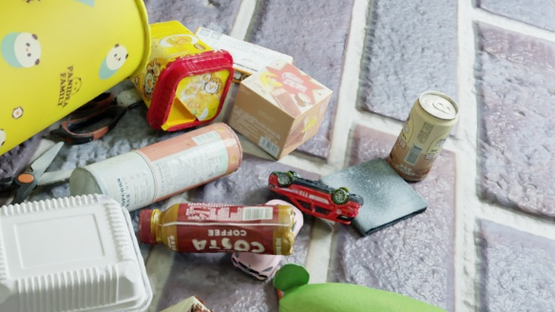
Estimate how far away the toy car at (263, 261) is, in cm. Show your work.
Edges: (291, 204), (246, 273)
Actual size ≈ 9.8 cm
Apparent size = √((291 - 246)² + (273 - 204)²) = 82 px
Focal length ≈ 870 px
Depth = focal length × actual size / apparent size = 870 × 9.8 / 82 = 104.0 cm
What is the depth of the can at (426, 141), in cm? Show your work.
Edges: (444, 94), (402, 177)
Actual size ≈ 12.4 cm
Apparent size = √((444 - 402)² + (177 - 94)²) = 93 px
Depth = focal length × actual size / apparent size = 870 × 12.4 / 93 = 116.0 cm
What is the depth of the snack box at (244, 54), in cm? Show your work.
Edges: (195, 30), (291, 62)
Actual size ≈ 14.9 cm
Apparent size = √((291 - 195)² + (62 - 30)²) = 101 px
Depth = focal length × actual size / apparent size = 870 × 14.9 / 101 = 128.3 cm
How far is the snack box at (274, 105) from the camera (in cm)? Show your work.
Edges: (240, 81), (315, 134)
Actual size ≈ 12.3 cm
Apparent size = √((315 - 240)² + (134 - 81)²) = 92 px
Depth = focal length × actual size / apparent size = 870 × 12.3 / 92 = 116.3 cm
